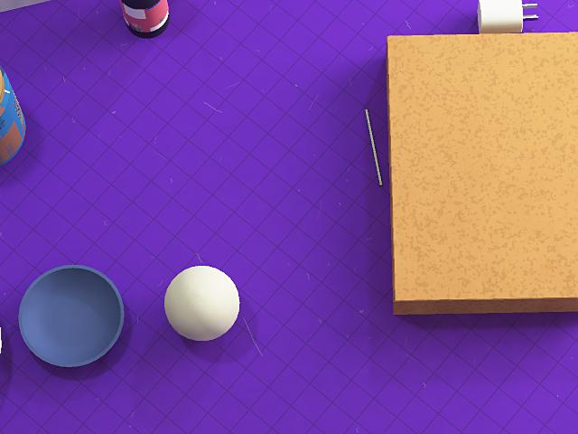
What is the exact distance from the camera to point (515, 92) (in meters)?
1.765

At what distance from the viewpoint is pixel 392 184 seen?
1740 millimetres

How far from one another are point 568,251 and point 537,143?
0.105 m

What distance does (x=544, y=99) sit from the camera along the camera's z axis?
1762mm

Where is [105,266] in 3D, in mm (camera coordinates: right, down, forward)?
(-168, 45, 1771)

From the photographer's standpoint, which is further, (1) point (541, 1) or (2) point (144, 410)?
(1) point (541, 1)

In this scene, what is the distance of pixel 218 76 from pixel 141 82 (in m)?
0.072

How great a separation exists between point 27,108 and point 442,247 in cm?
41.5

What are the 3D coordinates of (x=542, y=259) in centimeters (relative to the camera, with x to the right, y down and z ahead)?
(22.4, 3.8, 171.5)

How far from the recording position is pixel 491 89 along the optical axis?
1.767 meters

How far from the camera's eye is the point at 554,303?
171.9cm

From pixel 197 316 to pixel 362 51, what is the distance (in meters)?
0.316

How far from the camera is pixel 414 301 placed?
170.9 cm

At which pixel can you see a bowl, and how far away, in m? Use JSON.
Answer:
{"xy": [71, 316], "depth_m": 1.753}

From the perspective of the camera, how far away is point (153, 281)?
5.792 feet

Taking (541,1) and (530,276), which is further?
(541,1)

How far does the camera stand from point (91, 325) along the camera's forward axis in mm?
1750
